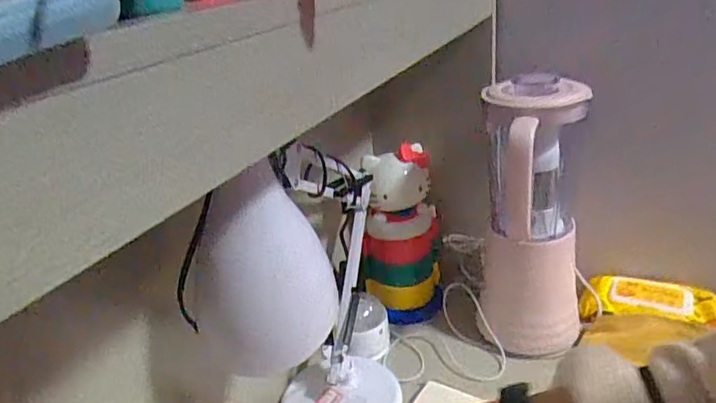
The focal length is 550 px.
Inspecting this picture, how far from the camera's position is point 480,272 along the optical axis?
2.782 ft

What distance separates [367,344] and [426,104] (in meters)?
0.35

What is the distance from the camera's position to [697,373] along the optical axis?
0.32 meters

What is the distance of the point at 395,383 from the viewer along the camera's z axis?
2.298 ft

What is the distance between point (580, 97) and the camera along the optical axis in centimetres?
61.9

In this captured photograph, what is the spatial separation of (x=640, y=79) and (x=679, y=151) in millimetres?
128

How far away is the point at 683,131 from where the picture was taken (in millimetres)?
684

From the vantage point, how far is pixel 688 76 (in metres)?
0.63

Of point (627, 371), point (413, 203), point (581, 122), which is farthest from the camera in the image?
point (413, 203)

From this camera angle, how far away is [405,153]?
731 millimetres

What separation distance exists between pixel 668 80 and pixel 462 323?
45.5cm

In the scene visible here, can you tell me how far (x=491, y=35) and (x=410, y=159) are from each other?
0.647 feet

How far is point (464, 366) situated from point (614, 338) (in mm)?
199

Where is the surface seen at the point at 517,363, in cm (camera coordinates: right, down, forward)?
(21.3, 21.7, 72.9)

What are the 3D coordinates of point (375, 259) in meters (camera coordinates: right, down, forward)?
(0.025, 0.085, 0.794)

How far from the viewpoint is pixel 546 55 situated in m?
0.89

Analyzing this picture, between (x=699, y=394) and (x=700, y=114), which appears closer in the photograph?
(x=699, y=394)

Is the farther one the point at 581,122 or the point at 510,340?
the point at 510,340

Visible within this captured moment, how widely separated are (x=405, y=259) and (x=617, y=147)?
322 millimetres

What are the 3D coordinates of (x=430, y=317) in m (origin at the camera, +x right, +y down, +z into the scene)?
(0.109, 0.175, 0.826)

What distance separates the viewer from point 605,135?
65.6cm

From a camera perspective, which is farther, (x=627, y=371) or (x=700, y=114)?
(x=700, y=114)

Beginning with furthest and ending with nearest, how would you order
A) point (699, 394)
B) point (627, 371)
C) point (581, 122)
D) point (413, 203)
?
point (413, 203) > point (581, 122) > point (627, 371) > point (699, 394)
